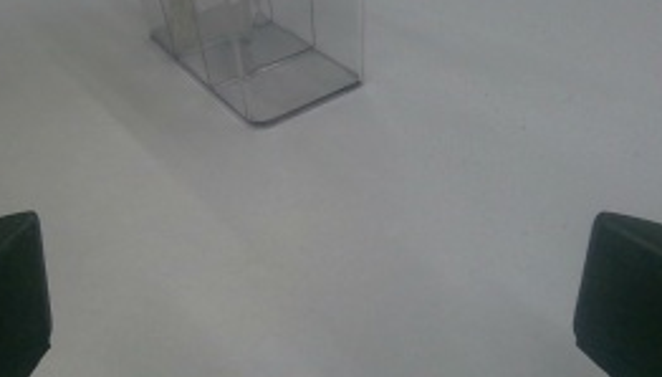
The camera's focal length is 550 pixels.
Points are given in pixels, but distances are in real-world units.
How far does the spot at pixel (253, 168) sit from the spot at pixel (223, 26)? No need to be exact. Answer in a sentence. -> A string stretched from the spot at pixel (223, 26) to the spot at pixel (253, 168) would measure 0.05 m.
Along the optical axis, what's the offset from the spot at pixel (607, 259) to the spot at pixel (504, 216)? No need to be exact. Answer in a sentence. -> From the viewpoint, the spot at pixel (504, 216) is farther than the spot at pixel (607, 259) by approximately 0.10 m.
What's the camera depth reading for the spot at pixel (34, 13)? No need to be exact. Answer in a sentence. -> The range from the camera to the spot at pixel (34, 13) is 0.34 m.
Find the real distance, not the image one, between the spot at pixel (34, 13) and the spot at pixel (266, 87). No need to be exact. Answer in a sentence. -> The real-world distance between the spot at pixel (34, 13) and the spot at pixel (266, 87) is approximately 0.22 m.
